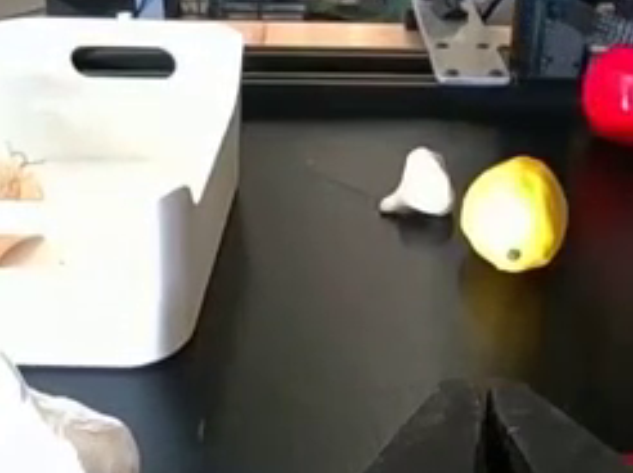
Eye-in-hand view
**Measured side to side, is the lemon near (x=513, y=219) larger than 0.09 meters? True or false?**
false

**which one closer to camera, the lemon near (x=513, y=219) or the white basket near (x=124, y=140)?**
lemon

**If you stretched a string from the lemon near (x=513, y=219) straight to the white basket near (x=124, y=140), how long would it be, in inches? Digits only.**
9.1

